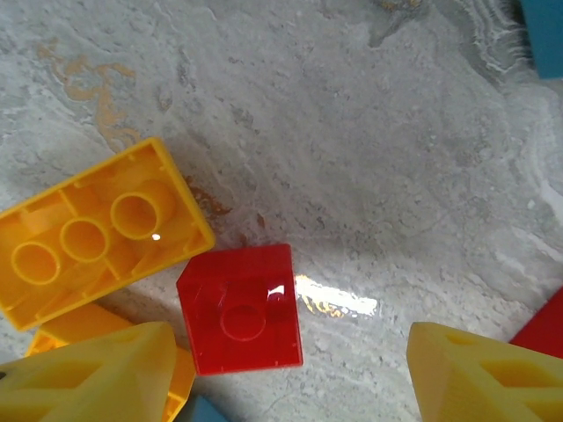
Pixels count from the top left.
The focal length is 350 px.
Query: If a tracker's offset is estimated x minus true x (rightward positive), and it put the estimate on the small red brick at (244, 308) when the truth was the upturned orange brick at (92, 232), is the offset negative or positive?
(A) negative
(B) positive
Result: B
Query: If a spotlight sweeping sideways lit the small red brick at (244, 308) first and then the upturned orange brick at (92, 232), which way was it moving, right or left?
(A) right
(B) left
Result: B
